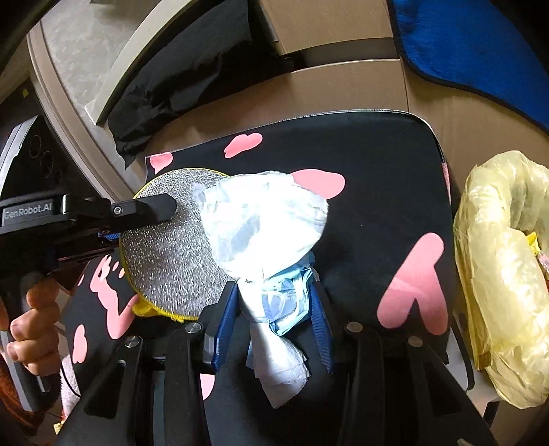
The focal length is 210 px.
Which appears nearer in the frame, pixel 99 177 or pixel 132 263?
pixel 132 263

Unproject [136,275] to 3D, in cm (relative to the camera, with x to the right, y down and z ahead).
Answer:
(-8.7, 2.7, 11.2)

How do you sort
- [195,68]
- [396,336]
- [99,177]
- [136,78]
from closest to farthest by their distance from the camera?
1. [396,336]
2. [195,68]
3. [136,78]
4. [99,177]

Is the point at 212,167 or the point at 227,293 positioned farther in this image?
the point at 212,167

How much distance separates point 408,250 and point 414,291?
0.098 ft

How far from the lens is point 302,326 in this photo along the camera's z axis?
122 millimetres

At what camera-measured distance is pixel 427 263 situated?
10.8 cm

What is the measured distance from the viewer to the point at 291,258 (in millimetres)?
111

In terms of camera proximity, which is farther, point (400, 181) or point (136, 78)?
point (136, 78)

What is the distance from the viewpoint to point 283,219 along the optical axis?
11.1cm

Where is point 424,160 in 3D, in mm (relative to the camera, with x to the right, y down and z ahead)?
(151, -73, 163)

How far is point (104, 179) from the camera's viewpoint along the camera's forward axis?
25.02 inches

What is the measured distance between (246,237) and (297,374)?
8.2cm

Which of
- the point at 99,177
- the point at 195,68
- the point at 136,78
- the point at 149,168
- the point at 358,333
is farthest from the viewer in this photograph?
the point at 99,177

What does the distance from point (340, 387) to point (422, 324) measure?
0.058m

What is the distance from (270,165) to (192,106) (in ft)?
0.654

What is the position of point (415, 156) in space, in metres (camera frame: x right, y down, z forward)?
(0.145, -0.077, 0.169)

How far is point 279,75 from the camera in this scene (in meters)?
0.246

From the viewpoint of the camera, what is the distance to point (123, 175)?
69.7 centimetres

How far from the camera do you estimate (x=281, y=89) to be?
0.265 m

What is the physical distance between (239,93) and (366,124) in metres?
0.212

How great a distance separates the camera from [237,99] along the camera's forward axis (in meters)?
0.310
